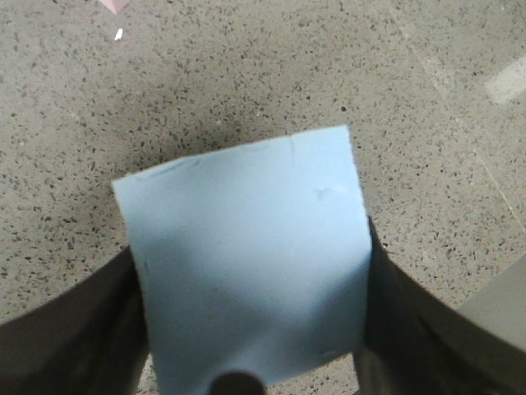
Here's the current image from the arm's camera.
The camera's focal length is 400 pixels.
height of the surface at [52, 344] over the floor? 15.6 cm
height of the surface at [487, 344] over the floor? 16.7 cm
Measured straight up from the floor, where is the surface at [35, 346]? 15.6 cm
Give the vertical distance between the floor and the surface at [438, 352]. 16.2 cm
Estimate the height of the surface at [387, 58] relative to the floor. 0.0 cm
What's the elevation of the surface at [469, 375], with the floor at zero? 17.0 cm
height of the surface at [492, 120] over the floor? 0.0 cm
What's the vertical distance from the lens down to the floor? 23.0 cm
